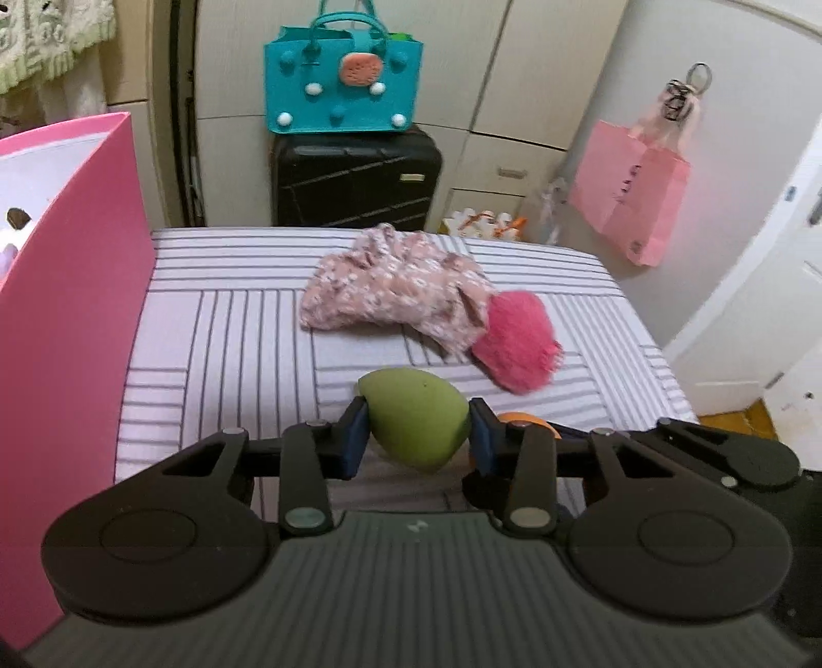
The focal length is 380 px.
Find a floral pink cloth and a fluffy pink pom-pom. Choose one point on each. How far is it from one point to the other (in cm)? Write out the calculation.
Floral pink cloth: pixel (395, 277), depth ≈ 18.3 cm
Fluffy pink pom-pom: pixel (520, 353), depth ≈ 20.0 cm
Difference across the image ≈ 7.7 cm
Depth difference = 20.0 - 18.3 = 1.7 cm
Straight-line distance = √(difference across the image² + depth difference²) = √(7.7² + 1.7²) = 7.9 cm
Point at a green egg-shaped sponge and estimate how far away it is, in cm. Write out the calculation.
Position in the image: (417, 413)
Edges: (405, 368), (435, 470)
Apparent span = √((435 - 405)² + (470 - 368)²) = 106 px
Actual span ≈ 4.1 cm
Distance from the camera = focal length · actual span / apparent span = 380 · 4.1 / 106 = 14.7 cm
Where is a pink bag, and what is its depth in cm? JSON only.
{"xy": [632, 177], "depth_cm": 72.8}
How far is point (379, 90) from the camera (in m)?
0.623
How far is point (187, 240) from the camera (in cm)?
23.8
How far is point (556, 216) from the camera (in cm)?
106.0
